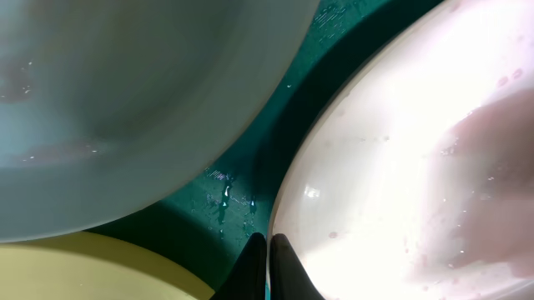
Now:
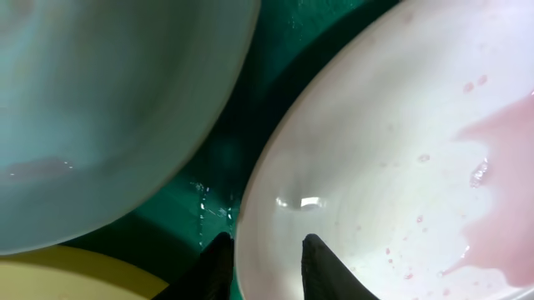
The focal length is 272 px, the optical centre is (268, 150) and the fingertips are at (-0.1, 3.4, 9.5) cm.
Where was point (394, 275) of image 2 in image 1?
[409, 263]
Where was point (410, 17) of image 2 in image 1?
[457, 6]
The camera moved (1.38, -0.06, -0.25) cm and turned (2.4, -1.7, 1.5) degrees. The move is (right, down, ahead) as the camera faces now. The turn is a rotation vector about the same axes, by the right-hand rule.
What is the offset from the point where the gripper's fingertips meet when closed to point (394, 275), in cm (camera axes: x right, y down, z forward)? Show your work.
Match in image 1: (409, 263)
Lens distortion: small
Corrected for the turn = (409, 263) rotated by (-2.4, 1.7, -1.5) degrees = (425, 275)
Parallax in x = 425 − 394 = 31 px
Pixels from centre = 425 − 268 = 157 px
Depth = (focal length × move right − pixels from centre × move ahead) ÷ parallax = (272 × 1.38 − 157 × (-0.25)) ÷ 31 = (375.36 − (-39.25)) ÷ 31 = 414.61 ÷ 31 = 13.4 cm
Right of the camera = (x − centre x) × depth ÷ focal length = (394 − 268) × 13.4 ÷ 272 = 6.2 cm
Down from the camera = (y − centre y) × depth ÷ focal length = (275 − 150) × 13.4 ÷ 272 = 6.2 cm
From the fingertips = (right, down, depth) − fingertips = (6.2, 6.2, 13.4) − (-0.1, 3.4, 9.5) = (6.3, 2.8, 3.9) cm
Between the fingers? no
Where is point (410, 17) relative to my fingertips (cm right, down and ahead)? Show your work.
Match in image 1: (457, 6)
Lens distortion: small
Corrected for the turn = (457, 6) rotated by (-2.4, 1.7, -1.5) degrees = (461, 13)
Parallax in x = 461 − 410 = 51 px
Pixels from centre = 461 − 268 = 193 px
Depth = (focal length × move right − pixels from centre × move ahead) ÷ parallax = (272 × 1.38 − 193 × (-0.25)) ÷ 51 = (375.36 − (-48.25)) ÷ 51 = 423.61 ÷ 51 = 8.3 cm
Right of the camera = (x − centre x) × depth ÷ focal length = (410 − 268) × 8.3 ÷ 272 = 4.3 cm
Down from the camera = (y − centre y) × depth ÷ focal length = (17 − 150) × 8.3 ÷ 272 = -4.1 cm
From the fingertips = (right, down, depth) − fingertips = (4.3, -4.1, 8.3) − (-0.1, 3.4, 9.5) = (4.4, -7.5, -1.2) cm
Between the fingers? no
